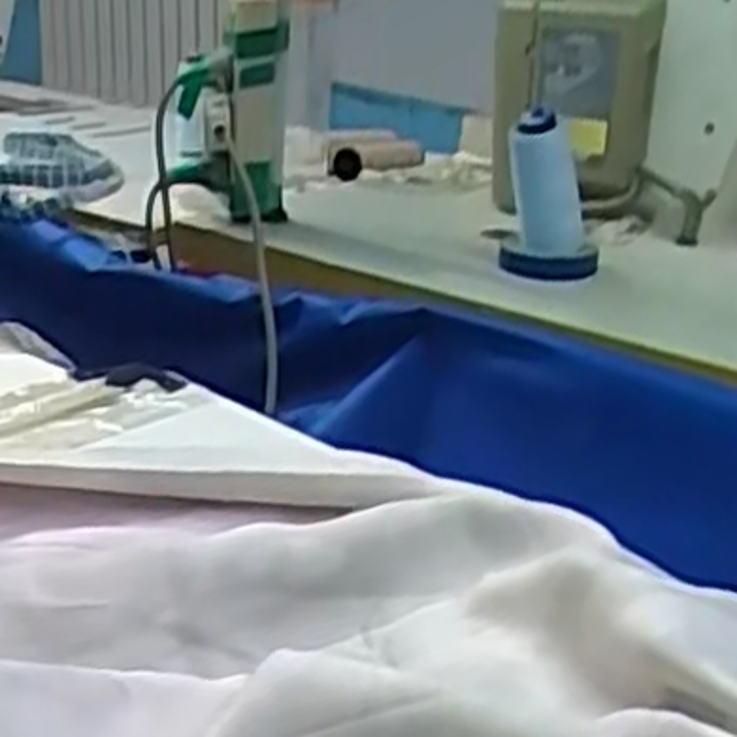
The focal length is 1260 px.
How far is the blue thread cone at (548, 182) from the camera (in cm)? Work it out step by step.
Opposite edges: (543, 106), (543, 280)
Physical size ~ 12.8 cm
Apparent size = 280 - 106 = 174 px
Distance = focal length * physical size / apparent size = 1260 * 12.8 / 174 = 92.7 cm
